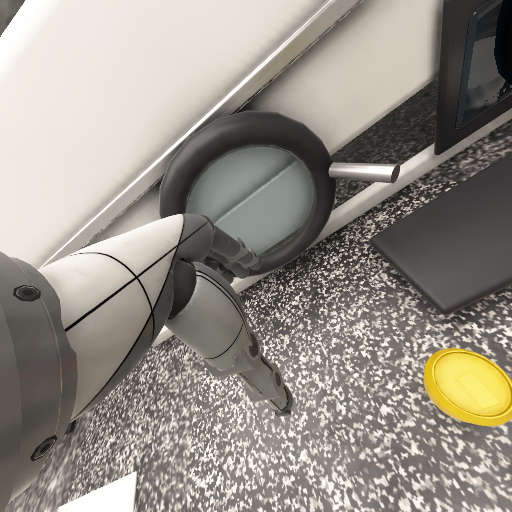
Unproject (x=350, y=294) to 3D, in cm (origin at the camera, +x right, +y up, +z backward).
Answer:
(16.5, -6.7, -36.8)

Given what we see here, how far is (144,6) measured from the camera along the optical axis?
18.8cm

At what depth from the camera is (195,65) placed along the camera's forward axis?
222 mm

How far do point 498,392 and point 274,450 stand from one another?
0.283m

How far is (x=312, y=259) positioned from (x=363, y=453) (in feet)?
0.992

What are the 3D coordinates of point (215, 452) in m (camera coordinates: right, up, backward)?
(-0.068, -0.330, -0.353)

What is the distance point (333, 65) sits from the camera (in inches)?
9.96

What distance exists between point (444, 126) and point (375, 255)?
0.732ft

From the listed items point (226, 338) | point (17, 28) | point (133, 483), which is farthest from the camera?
point (133, 483)

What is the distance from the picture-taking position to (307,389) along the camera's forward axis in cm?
32.8

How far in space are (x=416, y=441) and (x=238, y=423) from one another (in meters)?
0.254

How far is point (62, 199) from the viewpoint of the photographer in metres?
0.274

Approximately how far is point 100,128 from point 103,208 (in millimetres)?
98

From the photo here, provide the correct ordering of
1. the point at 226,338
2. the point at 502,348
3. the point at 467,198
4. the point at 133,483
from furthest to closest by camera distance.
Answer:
the point at 133,483 > the point at 467,198 > the point at 502,348 > the point at 226,338

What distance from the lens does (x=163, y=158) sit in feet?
0.851

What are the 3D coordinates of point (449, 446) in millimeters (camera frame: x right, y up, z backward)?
(211, -207, -229)

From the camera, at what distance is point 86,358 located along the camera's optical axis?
49 millimetres

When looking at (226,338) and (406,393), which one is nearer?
(226,338)

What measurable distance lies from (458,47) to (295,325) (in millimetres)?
446

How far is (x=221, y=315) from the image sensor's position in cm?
8.9

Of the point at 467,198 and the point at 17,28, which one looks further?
the point at 467,198

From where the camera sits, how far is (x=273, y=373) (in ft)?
0.414

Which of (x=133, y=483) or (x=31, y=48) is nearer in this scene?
(x=31, y=48)
